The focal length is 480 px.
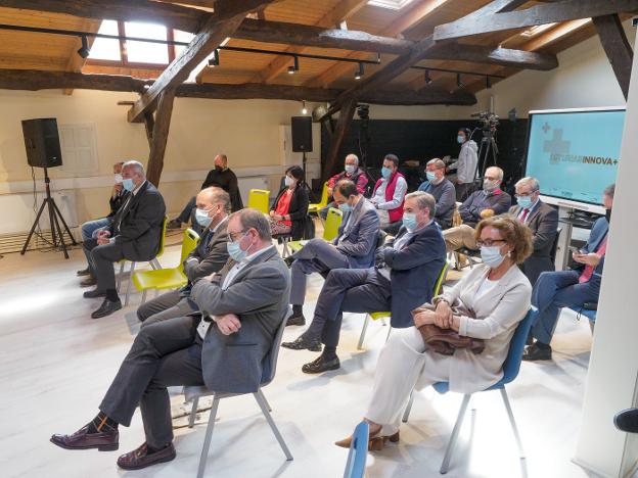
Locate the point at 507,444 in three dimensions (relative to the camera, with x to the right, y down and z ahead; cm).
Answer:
(95, 104, 242)

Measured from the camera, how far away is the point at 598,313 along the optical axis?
212 centimetres

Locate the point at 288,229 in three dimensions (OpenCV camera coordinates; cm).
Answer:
(-31, -10, 498)

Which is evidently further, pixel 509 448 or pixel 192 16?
pixel 192 16

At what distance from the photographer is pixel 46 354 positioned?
3.45 meters

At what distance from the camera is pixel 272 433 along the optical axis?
253cm

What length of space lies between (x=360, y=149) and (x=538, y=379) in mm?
6799

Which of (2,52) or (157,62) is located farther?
(157,62)

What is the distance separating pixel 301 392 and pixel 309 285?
2.05 m

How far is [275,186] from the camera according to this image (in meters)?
9.05

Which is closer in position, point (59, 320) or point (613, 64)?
point (59, 320)

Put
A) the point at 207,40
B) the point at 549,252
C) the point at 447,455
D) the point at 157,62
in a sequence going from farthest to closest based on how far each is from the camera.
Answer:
the point at 157,62, the point at 207,40, the point at 549,252, the point at 447,455

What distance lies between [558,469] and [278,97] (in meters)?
7.14

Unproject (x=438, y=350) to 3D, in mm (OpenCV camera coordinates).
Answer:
(542, 510, 2193)

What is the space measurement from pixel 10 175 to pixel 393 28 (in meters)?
5.57

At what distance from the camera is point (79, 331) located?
151 inches

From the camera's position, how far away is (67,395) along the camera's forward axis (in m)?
2.91

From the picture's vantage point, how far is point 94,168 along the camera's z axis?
7.09m

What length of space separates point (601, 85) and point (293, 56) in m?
5.16

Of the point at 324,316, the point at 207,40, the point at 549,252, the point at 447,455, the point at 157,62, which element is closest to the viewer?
the point at 447,455

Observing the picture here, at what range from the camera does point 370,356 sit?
3.36m

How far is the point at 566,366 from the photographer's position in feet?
10.5

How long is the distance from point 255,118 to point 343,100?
5.25 feet
